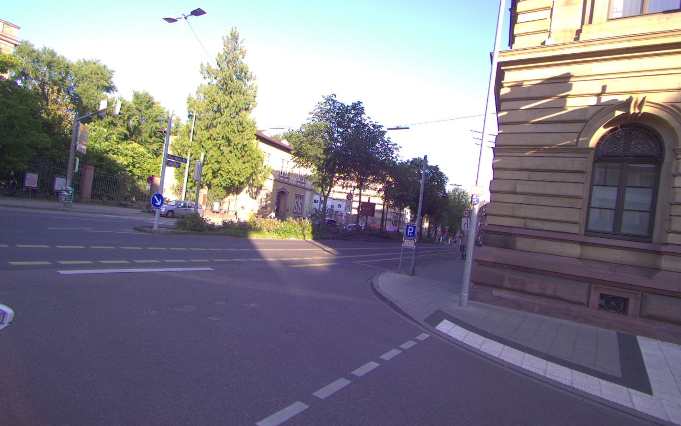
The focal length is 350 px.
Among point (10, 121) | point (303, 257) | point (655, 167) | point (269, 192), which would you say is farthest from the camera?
point (269, 192)

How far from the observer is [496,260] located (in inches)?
321

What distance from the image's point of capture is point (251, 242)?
16.0 m

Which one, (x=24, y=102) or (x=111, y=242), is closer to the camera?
(x=111, y=242)

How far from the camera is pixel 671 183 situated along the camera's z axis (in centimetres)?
711

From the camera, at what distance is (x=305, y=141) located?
22.3 m

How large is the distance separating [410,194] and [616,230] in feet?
112

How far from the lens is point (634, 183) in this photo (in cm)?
819

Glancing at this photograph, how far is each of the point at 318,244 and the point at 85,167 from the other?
20.5 metres

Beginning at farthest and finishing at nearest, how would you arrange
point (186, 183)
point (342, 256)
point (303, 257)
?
1. point (186, 183)
2. point (342, 256)
3. point (303, 257)

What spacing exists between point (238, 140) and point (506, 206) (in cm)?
3293

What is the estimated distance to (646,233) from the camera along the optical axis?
7.49 metres

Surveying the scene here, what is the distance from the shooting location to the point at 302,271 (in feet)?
34.5

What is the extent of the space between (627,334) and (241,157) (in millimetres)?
38750

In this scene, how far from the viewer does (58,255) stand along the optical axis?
293 inches

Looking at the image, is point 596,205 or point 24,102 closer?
point 596,205

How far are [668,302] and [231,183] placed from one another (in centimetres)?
3692

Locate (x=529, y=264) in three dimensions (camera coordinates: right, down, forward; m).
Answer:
(4.17, 0.90, 7.82)

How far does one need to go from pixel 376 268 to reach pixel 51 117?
28.6m

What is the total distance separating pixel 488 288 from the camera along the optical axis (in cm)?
834

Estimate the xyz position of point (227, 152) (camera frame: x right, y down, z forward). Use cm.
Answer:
(-1207, -706, 3692)

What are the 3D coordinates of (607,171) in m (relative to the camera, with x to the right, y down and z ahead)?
(6.31, -1.17, 8.32)
